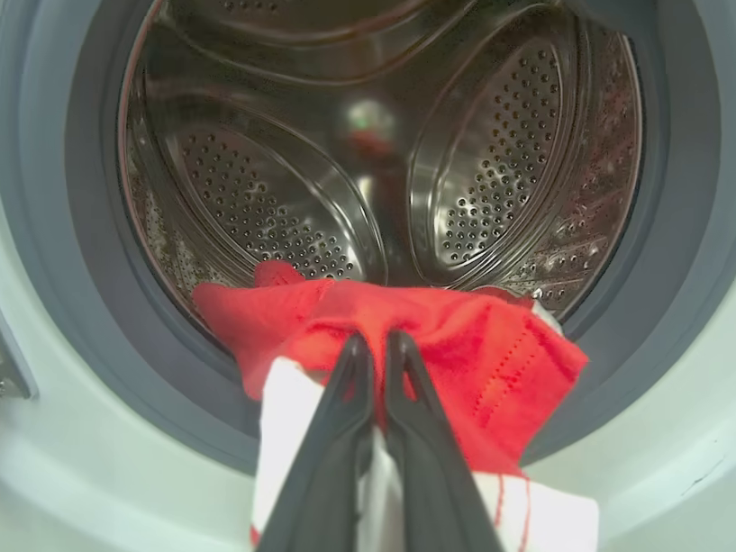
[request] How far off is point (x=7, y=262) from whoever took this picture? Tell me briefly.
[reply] Point (x=7, y=262) lies at roughly 19.5 cm from the camera.
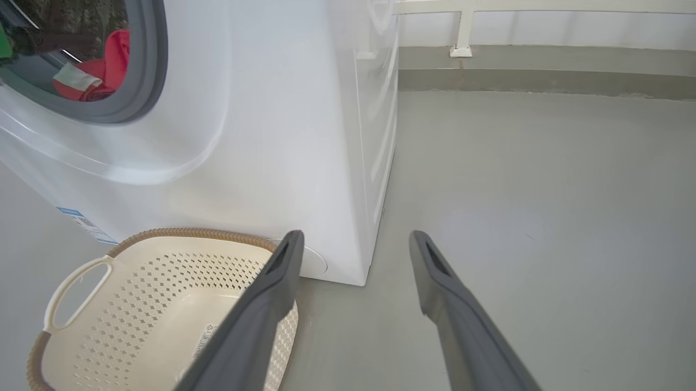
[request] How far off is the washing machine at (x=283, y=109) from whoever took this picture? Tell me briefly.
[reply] The washing machine at (x=283, y=109) lies at roughly 22.4 cm from the camera.
